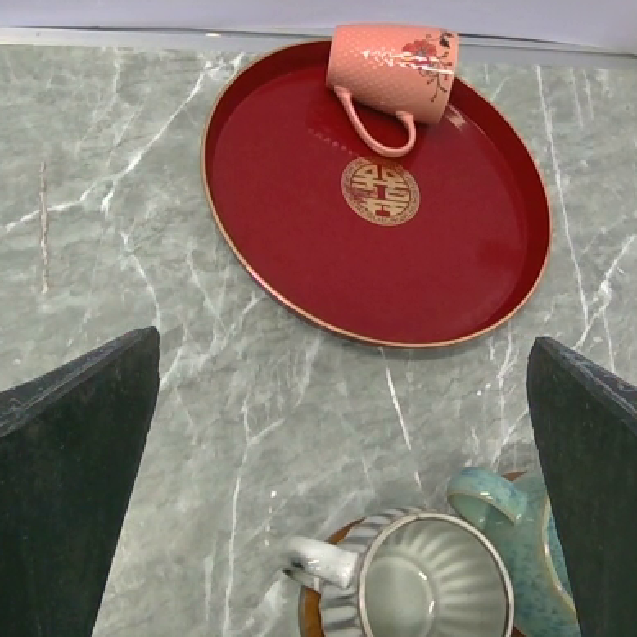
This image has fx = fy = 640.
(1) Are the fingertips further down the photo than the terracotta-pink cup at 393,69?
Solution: Yes.
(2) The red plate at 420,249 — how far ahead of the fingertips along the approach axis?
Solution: 271mm from the fingertips.
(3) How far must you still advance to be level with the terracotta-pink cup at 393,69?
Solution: Approx. 385mm.
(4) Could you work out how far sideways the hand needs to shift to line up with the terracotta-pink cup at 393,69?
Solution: Roughly 22mm right.
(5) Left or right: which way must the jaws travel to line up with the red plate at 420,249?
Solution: From what I can see, right.
